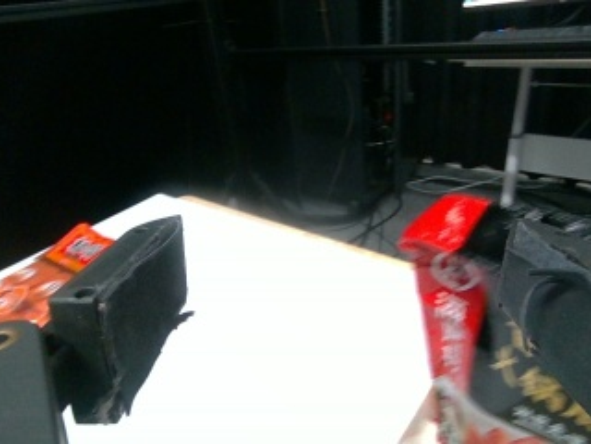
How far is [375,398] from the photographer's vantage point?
0.343 meters

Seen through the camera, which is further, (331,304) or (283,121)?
(283,121)

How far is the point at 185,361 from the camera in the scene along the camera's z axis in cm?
40.5

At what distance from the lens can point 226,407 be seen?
353 millimetres

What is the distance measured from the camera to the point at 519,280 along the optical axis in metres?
0.088

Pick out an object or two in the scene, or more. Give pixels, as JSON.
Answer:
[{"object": "tall red packet", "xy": [451, 278]}, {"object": "dark packet", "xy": [549, 389]}]

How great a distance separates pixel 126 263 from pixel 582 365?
0.085m

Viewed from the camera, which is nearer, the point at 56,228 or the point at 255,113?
the point at 56,228

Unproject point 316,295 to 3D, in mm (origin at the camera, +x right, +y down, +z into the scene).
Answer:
(25, 85, 471)

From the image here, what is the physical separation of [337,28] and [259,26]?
29.2cm

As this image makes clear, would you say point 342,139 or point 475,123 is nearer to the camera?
point 342,139

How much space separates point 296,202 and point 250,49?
0.658 m

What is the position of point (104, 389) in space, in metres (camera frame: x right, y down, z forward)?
(-0.033, 0.029, 0.069)

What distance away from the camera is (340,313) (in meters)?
0.440

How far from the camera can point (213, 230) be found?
25.02 inches

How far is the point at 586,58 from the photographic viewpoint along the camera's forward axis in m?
0.820

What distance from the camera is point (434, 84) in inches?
81.45

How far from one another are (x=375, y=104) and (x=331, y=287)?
159.9cm
